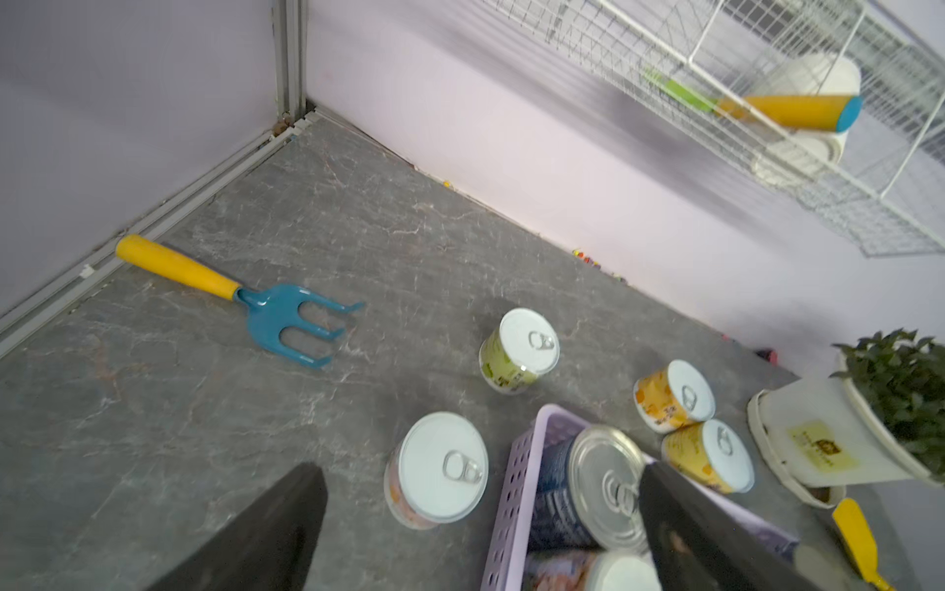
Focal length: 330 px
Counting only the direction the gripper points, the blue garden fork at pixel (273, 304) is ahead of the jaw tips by 23.4 centimeters.
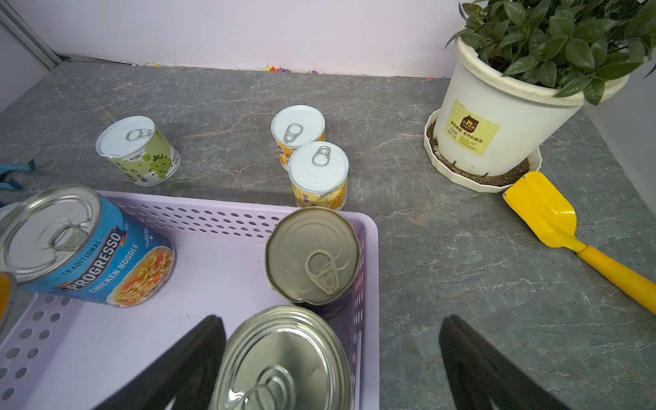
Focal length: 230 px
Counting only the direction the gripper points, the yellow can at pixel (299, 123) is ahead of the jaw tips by 26.9 centimeters.
